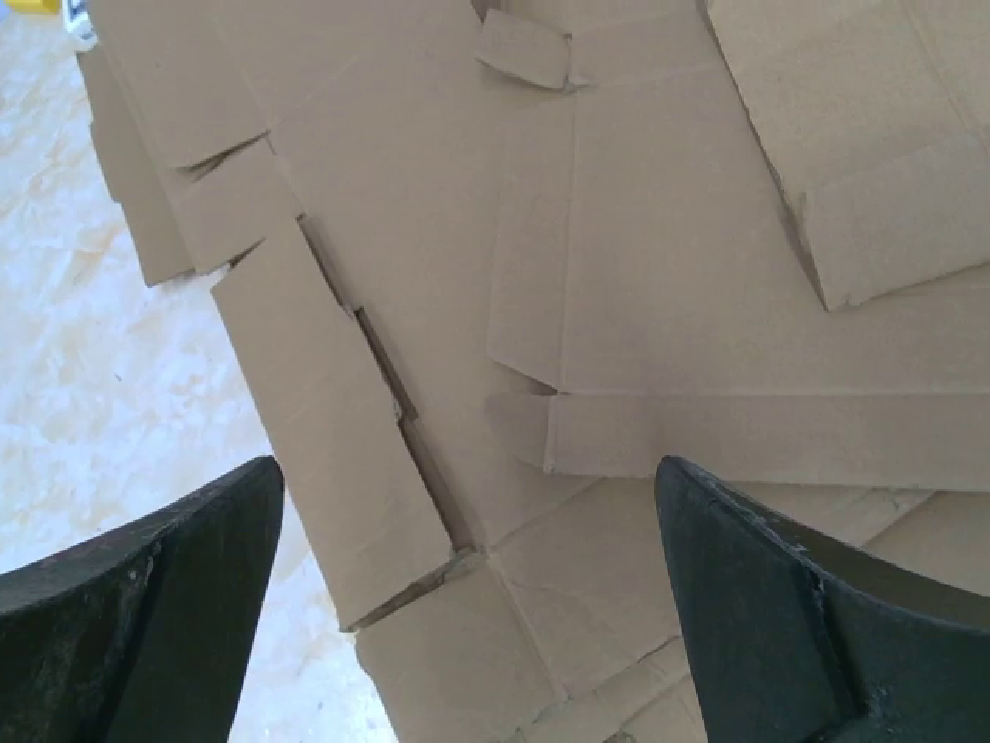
Query: How much further along its pointing direction must the tool tip go to reach the level of the cardboard at (911, 220)?
Result: 92 mm
Query: Exercise: find the lateral displacement from the fingertips to the cardboard at (911, 220).
Result: 139 mm to the right
